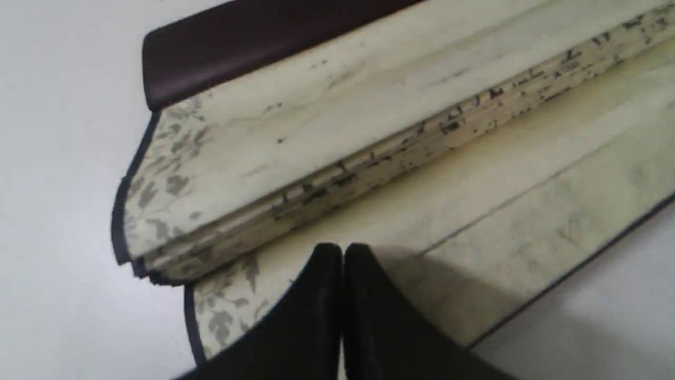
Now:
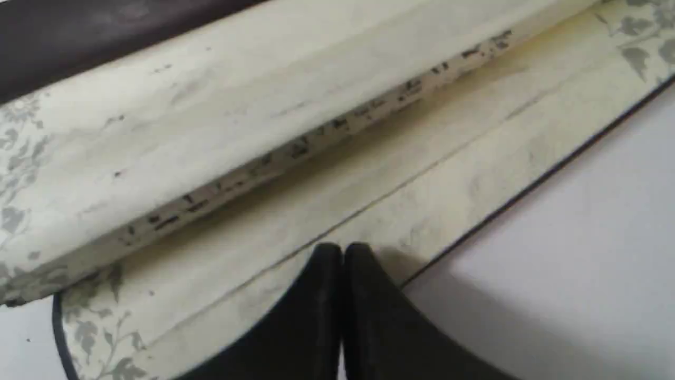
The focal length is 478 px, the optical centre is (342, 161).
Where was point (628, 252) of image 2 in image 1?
out of view
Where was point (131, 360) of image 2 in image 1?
out of view
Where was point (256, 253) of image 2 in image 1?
out of view
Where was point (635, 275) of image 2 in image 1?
out of view
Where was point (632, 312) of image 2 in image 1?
out of view
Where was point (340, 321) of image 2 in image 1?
on the gripper
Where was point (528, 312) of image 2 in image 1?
out of view
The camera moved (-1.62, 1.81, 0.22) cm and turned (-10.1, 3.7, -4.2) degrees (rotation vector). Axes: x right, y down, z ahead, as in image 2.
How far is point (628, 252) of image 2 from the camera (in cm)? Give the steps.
In image 1: out of view, so can't triangulate
Depth by eye ≈ 12.2 cm
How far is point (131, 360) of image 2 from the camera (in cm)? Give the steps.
In image 1: out of view, so can't triangulate
Depth by eye ≈ 12.5 cm
